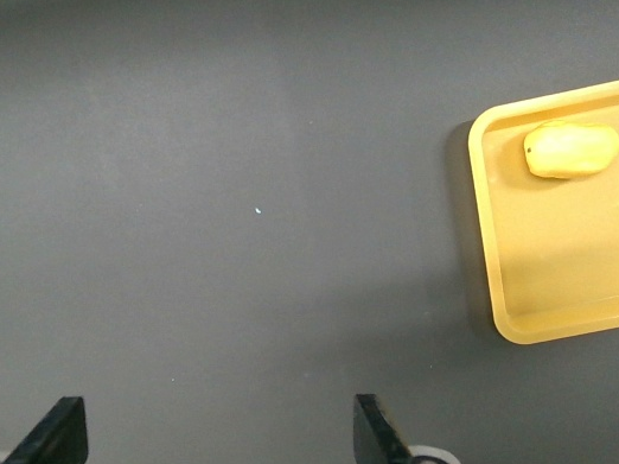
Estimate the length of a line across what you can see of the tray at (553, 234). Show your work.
True size ≈ 26.4 cm
Edge pixels: (544, 96), (579, 333)
Size in pixels = √((579 − 544)² + (333 − 96)²) = 240 px
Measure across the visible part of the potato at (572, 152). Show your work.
True size ≈ 5.7 cm
Edge pixels: (572, 122), (572, 177)
Size in pixels = 177 − 122 = 55 px
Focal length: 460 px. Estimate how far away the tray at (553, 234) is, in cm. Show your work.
Depth = focal length × true size ÷ size in pixels = 460 × 26.4 ÷ 240 = 50.6 cm
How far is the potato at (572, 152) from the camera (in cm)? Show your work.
Depth = focal length × true size ÷ size in pixels = 460 × 5.7 ÷ 55 = 47.7 cm
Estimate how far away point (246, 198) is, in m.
0.528
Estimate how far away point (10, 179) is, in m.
0.531
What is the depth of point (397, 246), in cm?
53.0
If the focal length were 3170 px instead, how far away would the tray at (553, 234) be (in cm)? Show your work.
Depth = focal length × true size ÷ size in pixels = 3170 × 26.4 ÷ 240 = 348.7 cm
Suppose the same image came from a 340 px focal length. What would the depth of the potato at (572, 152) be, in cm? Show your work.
Depth = focal length × true size ÷ size in pixels = 340 × 5.7 ÷ 55 = 35.2 cm
